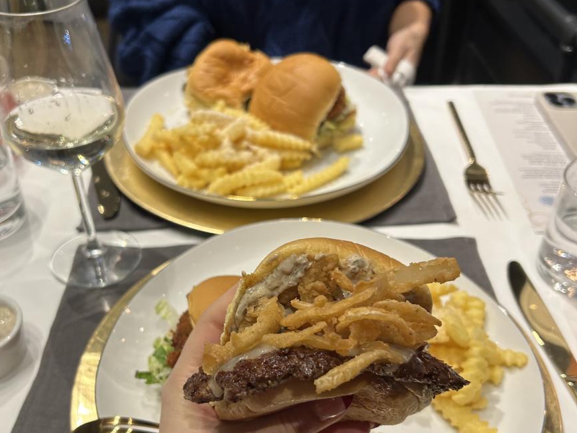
So is the beef patty further from the camera than 0.55 m, would you say? No.
Quick one: the wine glass at pixel (60, 106) or the burger at pixel (328, 334), which is farther out from the camera? Use a full sentence. Of the pair the burger at pixel (328, 334) and the wine glass at pixel (60, 106), the one farther out is the wine glass.
Range to the spot at (390, 334)? Use a full sentence. Looking through the camera, the spot at (390, 334) is about 0.345 m away.
Report the point-to-point distance between the burger at pixel (328, 334) and the wine glass at pixel (60, 106). Use a full sentence. A string stretched from the burger at pixel (328, 334) to the wine glass at pixel (60, 106) would measure 0.300 m.
Measure the spot at (390, 334) to the beef patty at pixel (313, 369), straight line. Use a full sentence. The vector from the spot at (390, 334) to the beef patty at pixel (313, 369) has a length of 0.041 m.
how far is the spot at (17, 245) from the spot at (36, 299) in real life
Use a full sentence. A string stretched from the spot at (36, 299) to the spot at (17, 245) would measure 0.076 m.
Work out how much farther the spot at (17, 245) lies from the camera than the spot at (117, 323) does. Use a full sentence. Seen from the camera, the spot at (17, 245) lies further off than the spot at (117, 323) by about 0.104 m.
